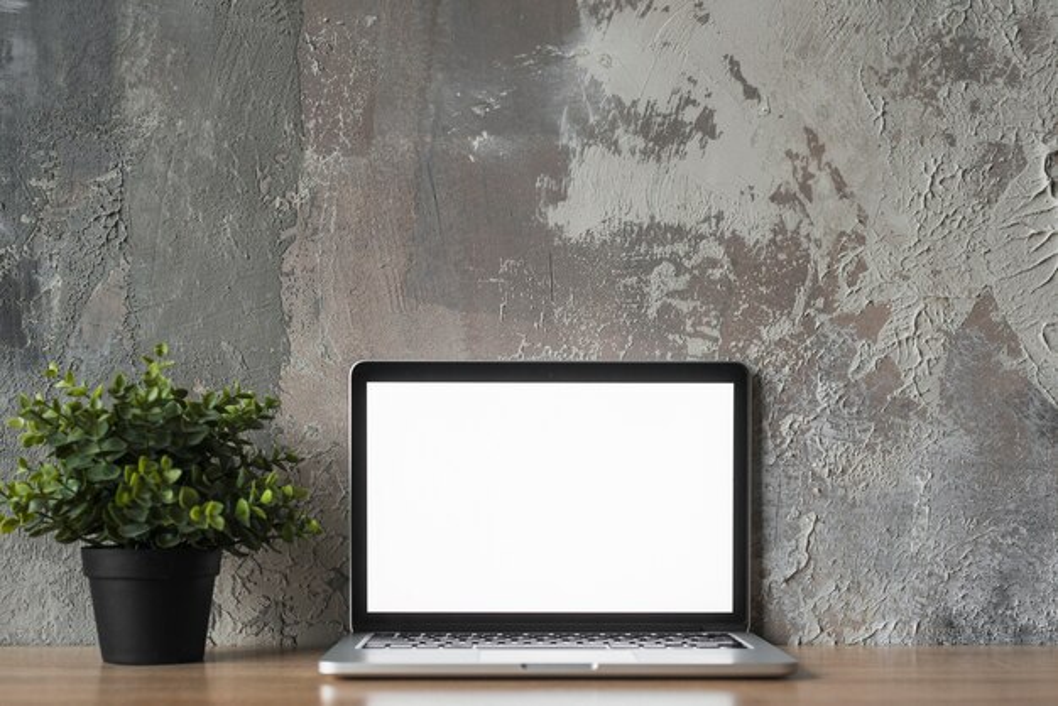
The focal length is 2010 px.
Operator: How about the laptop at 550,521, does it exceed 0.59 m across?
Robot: no
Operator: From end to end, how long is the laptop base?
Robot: ~0.33 m
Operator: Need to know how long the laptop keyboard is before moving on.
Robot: ~0.28 m
